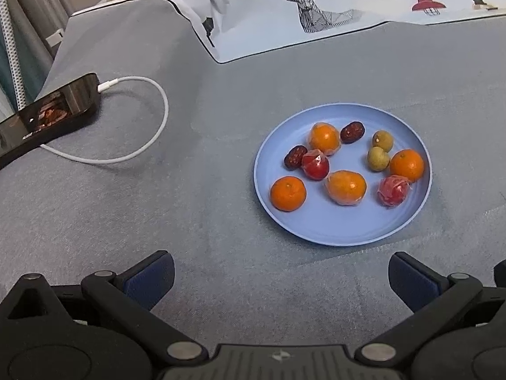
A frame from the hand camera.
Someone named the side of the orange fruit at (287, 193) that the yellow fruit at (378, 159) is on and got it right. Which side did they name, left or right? right
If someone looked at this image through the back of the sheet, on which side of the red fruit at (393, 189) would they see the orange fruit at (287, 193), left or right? right
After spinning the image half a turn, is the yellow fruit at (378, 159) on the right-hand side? no
